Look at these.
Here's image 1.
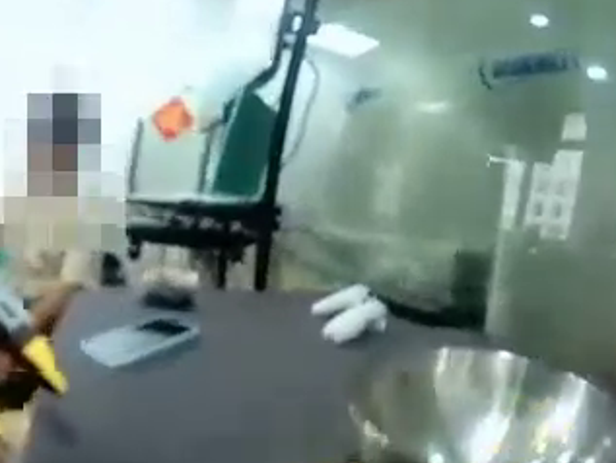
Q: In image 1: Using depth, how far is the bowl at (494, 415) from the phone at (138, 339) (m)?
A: About 0.420 m
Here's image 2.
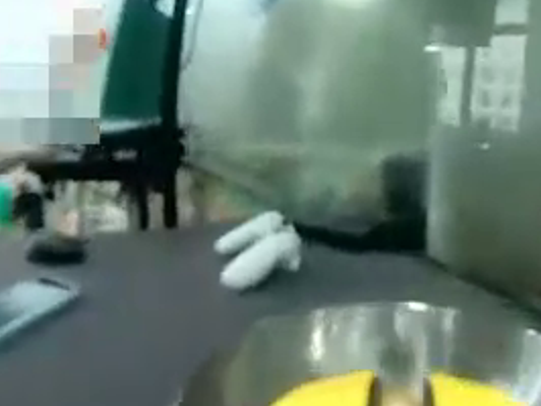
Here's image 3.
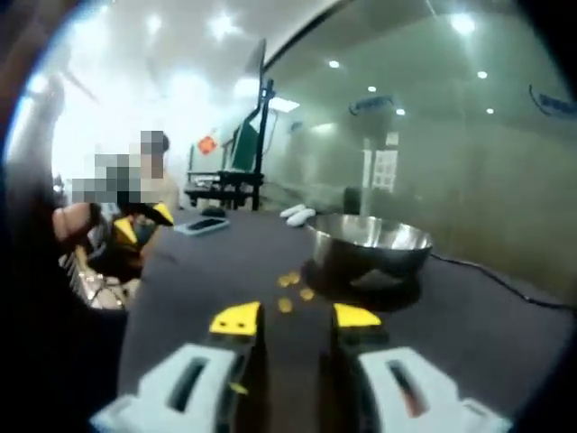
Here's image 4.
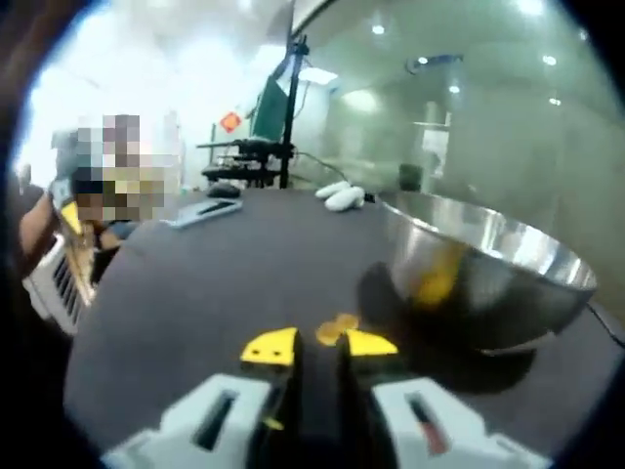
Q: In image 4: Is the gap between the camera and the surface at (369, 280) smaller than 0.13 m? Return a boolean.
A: False
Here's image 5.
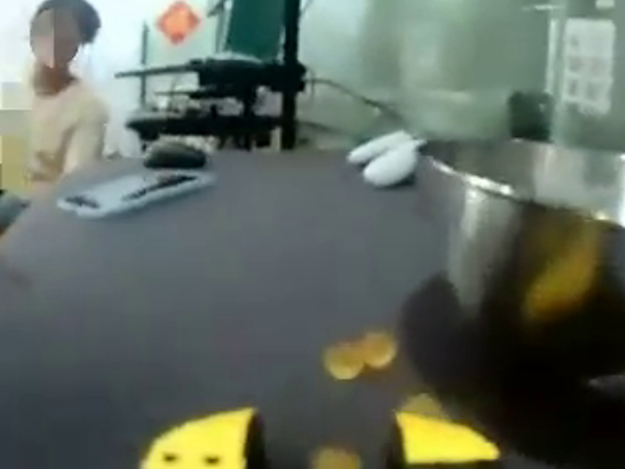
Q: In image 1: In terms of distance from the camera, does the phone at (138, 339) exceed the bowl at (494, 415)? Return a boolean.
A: True
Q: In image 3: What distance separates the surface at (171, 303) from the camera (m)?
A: About 0.173 m
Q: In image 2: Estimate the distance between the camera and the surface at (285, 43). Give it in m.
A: About 1.008 m
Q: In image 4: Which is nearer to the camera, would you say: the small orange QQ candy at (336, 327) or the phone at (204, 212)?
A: The small orange QQ candy
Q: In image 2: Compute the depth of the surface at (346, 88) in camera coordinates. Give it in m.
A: About 0.801 m
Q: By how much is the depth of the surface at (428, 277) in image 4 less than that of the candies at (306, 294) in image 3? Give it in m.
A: 0.158 m
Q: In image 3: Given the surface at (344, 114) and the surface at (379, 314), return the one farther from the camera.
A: The surface at (344, 114)
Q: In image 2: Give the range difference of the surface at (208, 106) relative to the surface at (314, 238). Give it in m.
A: About 0.812 m
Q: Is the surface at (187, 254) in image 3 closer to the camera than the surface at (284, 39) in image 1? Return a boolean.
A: True
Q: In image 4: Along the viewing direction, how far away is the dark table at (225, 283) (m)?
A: About 0.164 m
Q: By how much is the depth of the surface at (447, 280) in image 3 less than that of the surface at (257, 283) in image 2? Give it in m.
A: 0.253 m
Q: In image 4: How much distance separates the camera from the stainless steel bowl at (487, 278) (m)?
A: About 0.059 m
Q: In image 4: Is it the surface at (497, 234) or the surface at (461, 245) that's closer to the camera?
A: The surface at (461, 245)
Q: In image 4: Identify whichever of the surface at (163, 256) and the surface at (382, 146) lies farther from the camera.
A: The surface at (382, 146)
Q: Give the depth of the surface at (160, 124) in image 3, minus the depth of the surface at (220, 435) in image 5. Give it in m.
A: 2.312 m
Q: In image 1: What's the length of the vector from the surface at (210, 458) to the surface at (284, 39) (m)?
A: About 0.638 m
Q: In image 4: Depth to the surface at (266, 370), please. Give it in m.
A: About 0.063 m
